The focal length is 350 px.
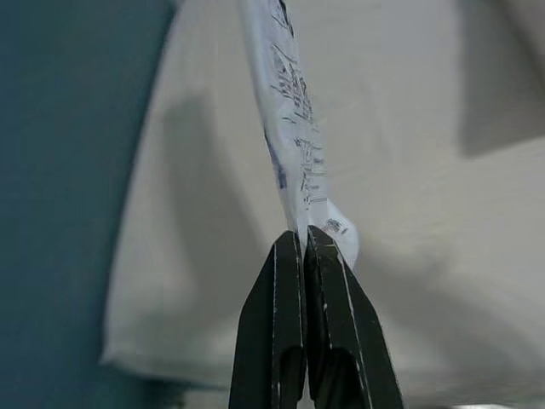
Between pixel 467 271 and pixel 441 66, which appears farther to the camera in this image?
pixel 441 66

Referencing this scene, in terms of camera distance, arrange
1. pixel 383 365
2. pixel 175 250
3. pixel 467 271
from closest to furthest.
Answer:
pixel 383 365 < pixel 467 271 < pixel 175 250

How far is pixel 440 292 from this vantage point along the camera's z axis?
1.149 ft

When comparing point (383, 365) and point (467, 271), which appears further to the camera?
point (467, 271)

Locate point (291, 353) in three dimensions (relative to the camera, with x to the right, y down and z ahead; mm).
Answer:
(3, 29, 66)

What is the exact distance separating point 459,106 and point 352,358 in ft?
1.521

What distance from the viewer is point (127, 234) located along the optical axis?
18.80 inches

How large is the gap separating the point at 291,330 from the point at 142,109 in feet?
2.150

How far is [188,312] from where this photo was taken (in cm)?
40.9

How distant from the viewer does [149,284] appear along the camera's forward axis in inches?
17.18

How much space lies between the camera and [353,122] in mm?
476

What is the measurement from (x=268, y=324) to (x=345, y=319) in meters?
0.016

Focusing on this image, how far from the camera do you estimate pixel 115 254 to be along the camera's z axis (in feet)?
1.533

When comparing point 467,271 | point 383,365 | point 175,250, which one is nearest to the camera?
point 383,365

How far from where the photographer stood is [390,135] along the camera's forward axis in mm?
450

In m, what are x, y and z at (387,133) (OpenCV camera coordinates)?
(0.144, -0.091, 0.453)

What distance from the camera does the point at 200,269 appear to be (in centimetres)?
42.9

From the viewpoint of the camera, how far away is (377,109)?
475 mm

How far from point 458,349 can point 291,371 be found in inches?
12.88

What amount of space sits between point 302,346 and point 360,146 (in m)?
0.416

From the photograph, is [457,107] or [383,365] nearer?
[383,365]

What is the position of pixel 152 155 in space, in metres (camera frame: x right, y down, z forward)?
(-0.193, -0.074, 0.538)

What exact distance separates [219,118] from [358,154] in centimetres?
23.0
